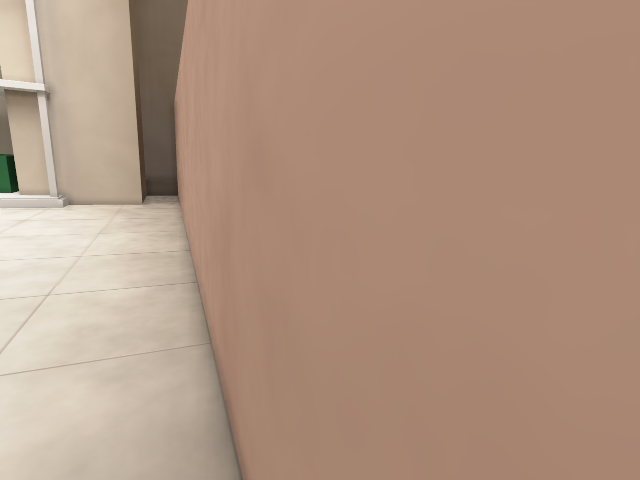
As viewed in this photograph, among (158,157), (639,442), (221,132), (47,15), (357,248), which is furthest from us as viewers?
(158,157)

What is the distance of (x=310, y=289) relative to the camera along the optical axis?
147 millimetres

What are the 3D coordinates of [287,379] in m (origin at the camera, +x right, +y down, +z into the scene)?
(-0.017, 0.074, 0.184)

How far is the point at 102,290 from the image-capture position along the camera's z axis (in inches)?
30.14

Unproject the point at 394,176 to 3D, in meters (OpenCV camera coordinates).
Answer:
(0.019, -0.016, 0.089)

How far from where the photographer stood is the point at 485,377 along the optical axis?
65mm

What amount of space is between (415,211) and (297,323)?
0.101 m

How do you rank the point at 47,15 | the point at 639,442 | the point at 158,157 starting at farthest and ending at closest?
the point at 158,157 → the point at 47,15 → the point at 639,442

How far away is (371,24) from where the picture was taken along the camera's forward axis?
3.75 inches

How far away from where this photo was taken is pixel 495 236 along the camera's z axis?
62 mm

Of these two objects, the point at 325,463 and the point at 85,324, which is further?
the point at 85,324

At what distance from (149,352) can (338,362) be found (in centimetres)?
51.7

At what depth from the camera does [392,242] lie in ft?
0.297

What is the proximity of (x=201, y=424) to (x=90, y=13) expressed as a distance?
2.086 m

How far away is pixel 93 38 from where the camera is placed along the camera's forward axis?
171.1cm

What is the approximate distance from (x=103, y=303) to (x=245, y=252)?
0.586 metres

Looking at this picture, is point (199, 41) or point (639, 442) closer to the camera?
point (639, 442)

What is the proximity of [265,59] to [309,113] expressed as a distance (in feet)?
0.265

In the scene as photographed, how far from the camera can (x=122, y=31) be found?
5.739 ft

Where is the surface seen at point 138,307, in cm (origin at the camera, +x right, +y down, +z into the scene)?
(-36.5, 13.6, 69.3)

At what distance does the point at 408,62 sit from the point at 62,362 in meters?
0.622

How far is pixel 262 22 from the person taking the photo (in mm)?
198

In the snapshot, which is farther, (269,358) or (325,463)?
(269,358)
